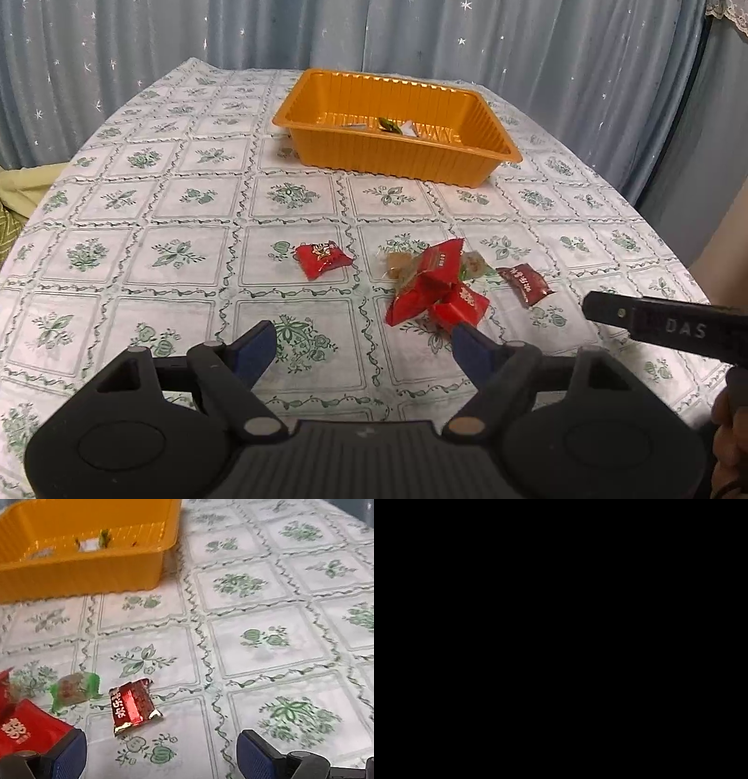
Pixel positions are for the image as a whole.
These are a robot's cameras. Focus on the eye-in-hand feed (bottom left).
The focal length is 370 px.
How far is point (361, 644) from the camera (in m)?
0.262
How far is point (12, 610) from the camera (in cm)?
40.2
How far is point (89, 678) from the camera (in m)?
0.291
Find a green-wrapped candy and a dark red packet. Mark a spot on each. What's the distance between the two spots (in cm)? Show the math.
Green-wrapped candy: pixel (74, 689), depth ~ 28.4 cm
Dark red packet: pixel (134, 705), depth ~ 24.5 cm
Offset across the image ~ 5.0 cm
Depth offset = 28.4 - 24.5 = 3.9 cm
Straight-line distance = sqrt(offset across the image**2 + depth offset**2) = sqrt(5.0**2 + 3.9**2) = 6.3 cm
